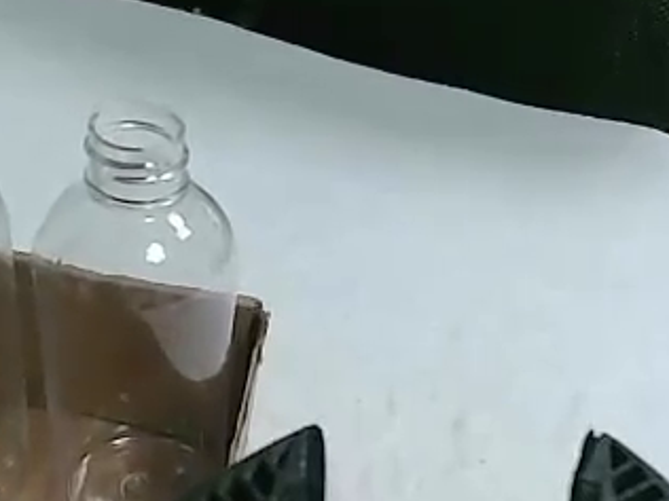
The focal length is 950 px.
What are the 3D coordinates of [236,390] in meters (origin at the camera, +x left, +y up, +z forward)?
(0.024, -0.034, 0.232)

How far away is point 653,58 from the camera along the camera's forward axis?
544mm

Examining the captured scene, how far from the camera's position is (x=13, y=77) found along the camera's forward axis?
16.21 inches

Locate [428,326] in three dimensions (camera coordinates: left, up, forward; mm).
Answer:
(-32, -26, 317)

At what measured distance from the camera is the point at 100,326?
0.673 feet

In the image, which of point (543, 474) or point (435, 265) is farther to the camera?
point (435, 265)

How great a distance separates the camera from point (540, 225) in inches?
14.69

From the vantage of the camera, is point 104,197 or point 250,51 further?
point 250,51

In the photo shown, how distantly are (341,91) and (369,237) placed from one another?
4.29 inches

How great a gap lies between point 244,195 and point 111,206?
0.176 metres

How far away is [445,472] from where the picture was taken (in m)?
0.268

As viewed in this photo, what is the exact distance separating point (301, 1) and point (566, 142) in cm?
24.8

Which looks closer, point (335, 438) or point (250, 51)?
point (335, 438)

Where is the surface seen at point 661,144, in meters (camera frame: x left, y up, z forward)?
(-0.149, 0.048, 0.433)

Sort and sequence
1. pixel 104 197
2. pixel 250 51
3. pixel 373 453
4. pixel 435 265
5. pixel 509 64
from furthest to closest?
pixel 509 64, pixel 250 51, pixel 435 265, pixel 373 453, pixel 104 197

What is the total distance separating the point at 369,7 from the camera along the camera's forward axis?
1.942ft

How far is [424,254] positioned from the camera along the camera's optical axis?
0.349 metres

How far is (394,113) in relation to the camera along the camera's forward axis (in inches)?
16.86

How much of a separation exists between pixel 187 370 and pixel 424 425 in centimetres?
9.2

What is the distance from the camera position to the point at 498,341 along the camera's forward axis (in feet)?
1.035

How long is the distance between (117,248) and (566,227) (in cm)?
22.7

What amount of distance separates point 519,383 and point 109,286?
0.152m

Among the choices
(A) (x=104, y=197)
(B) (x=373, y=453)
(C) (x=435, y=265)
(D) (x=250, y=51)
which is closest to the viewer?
(A) (x=104, y=197)
